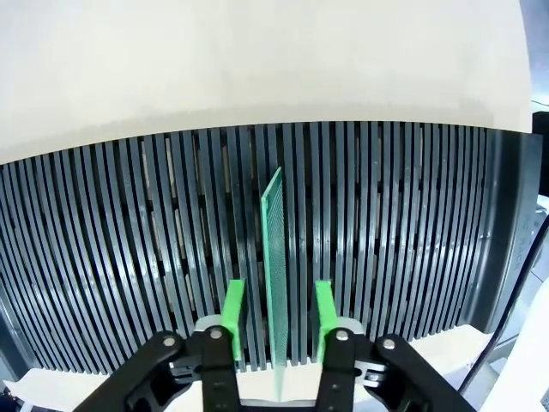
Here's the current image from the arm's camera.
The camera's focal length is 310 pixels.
When the spot at pixel x=54, y=216 and the spot at pixel x=466, y=118 are compared by distance to the camera, the closer is the spot at pixel x=54, y=216.
Measured from the camera, the spot at pixel x=359, y=198 is 195mm away.
The depth of the spot at pixel x=322, y=75 is 188mm.
